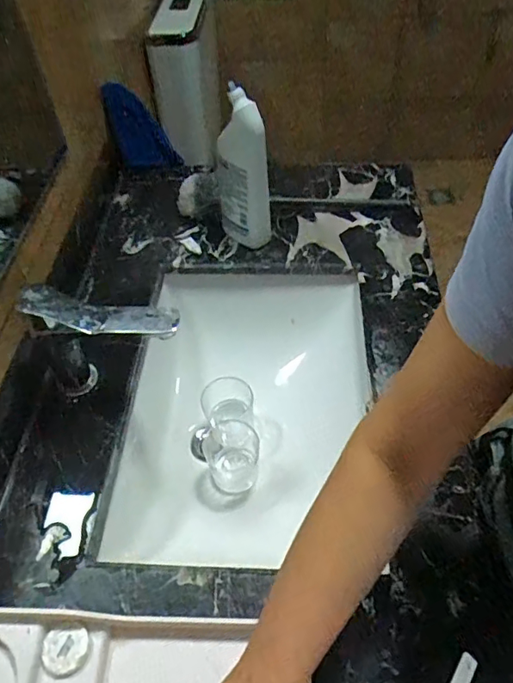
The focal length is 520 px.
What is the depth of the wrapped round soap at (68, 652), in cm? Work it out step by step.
Edges: (64, 628), (64, 677)
Actual size: about 4.2 cm
Size in the image = 677 - 628 = 49 px
Depth = focal length * actual size / size in the image = 520 * 4.2 / 49 = 44.6 cm
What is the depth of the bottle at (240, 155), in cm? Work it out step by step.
Edges: (234, 83), (245, 247)
Actual size: about 24.3 cm
Size in the image = sqrt((245 - 234)^2 + (247 - 83)^2) = 164 px
Depth = focal length * actual size / size in the image = 520 * 24.3 / 164 = 77.0 cm
